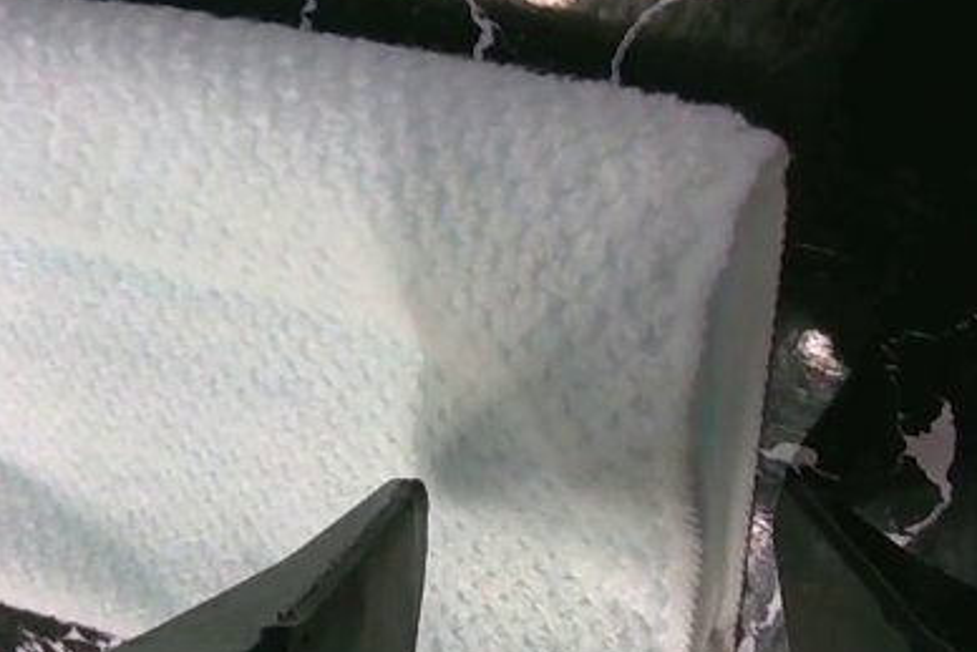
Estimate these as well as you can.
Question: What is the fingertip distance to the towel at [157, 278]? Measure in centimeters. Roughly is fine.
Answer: 8

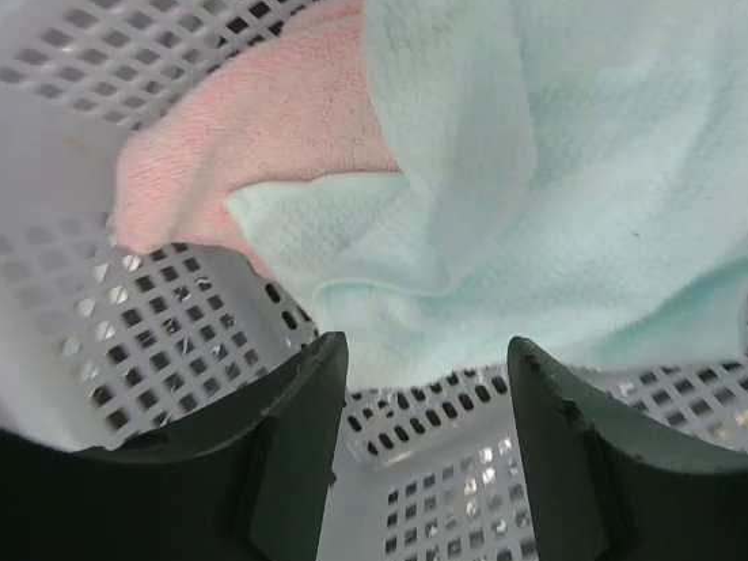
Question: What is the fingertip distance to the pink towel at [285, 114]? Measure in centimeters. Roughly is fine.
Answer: 11

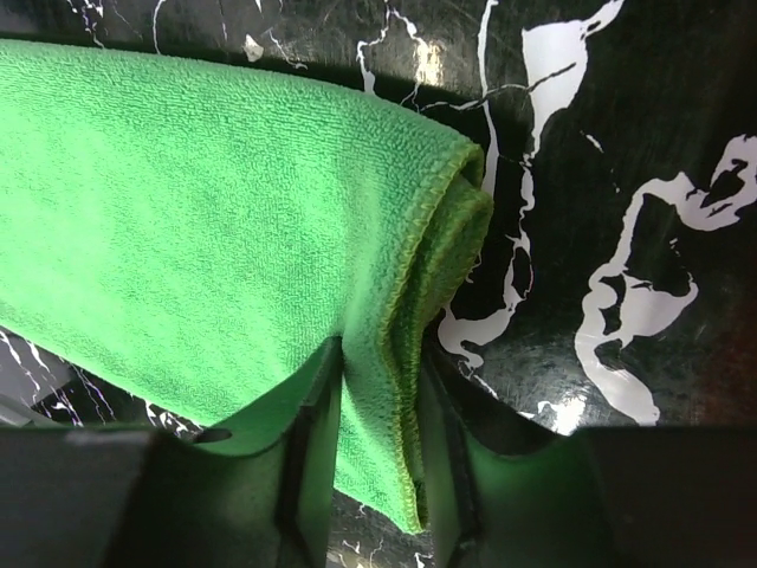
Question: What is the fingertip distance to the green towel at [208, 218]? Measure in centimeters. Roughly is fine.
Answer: 7

